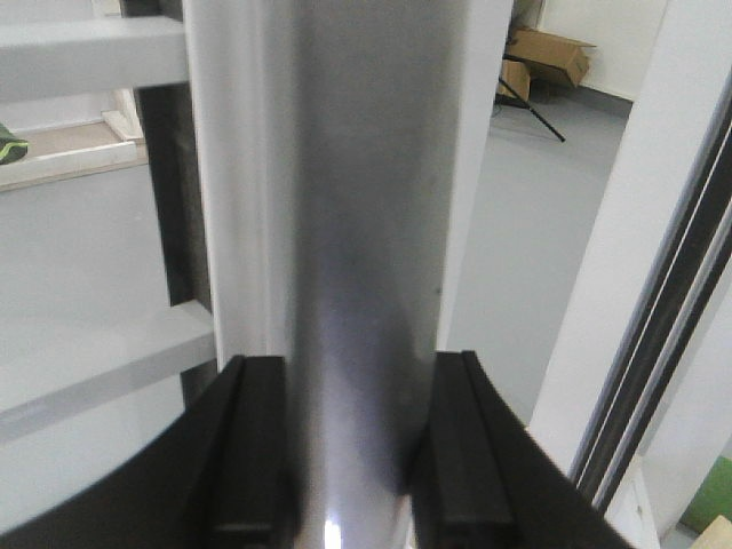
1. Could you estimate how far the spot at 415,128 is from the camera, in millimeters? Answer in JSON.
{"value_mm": 86}
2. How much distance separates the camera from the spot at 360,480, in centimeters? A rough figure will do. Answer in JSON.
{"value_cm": 10}
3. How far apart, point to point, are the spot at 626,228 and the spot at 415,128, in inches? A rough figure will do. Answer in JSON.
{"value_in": 13}
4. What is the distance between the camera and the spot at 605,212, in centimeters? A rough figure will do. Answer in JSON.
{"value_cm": 37}
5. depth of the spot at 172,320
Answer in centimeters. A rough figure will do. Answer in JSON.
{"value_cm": 18}
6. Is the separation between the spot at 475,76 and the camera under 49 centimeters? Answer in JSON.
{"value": true}
